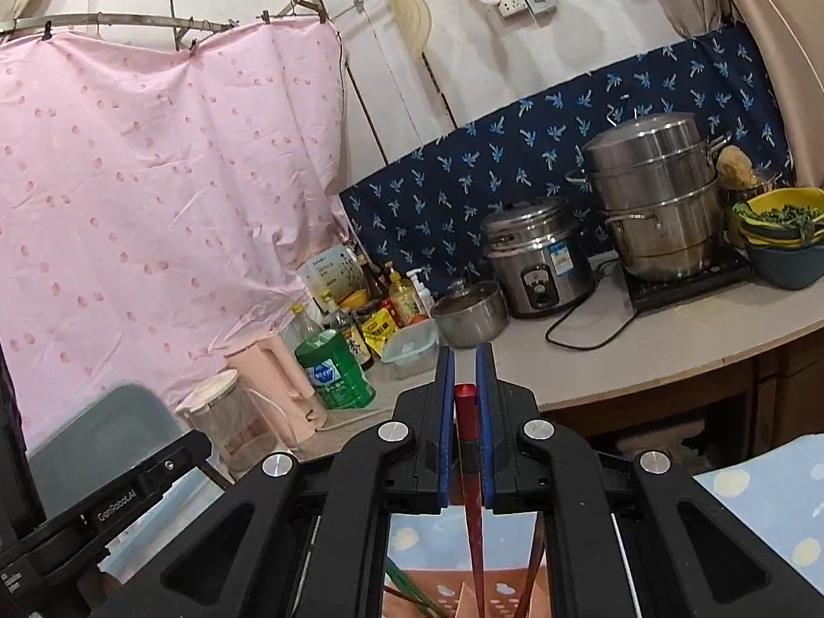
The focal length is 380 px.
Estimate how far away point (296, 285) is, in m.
1.063
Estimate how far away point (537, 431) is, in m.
0.075
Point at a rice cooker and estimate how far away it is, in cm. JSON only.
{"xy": [536, 254], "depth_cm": 84.5}
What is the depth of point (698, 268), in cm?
67.2
